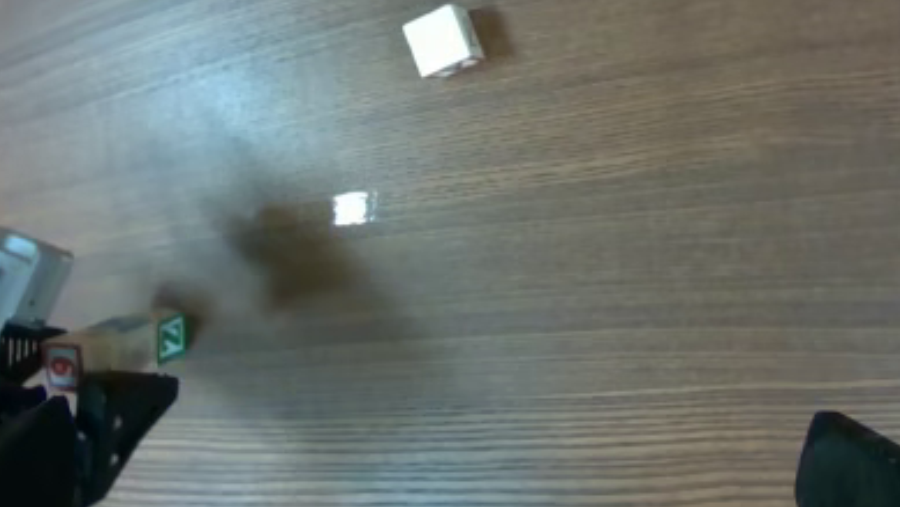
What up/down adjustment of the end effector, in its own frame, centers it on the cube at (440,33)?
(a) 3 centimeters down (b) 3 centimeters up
(a) 3 centimeters down
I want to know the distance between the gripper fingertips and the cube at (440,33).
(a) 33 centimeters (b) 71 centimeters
(a) 33 centimeters
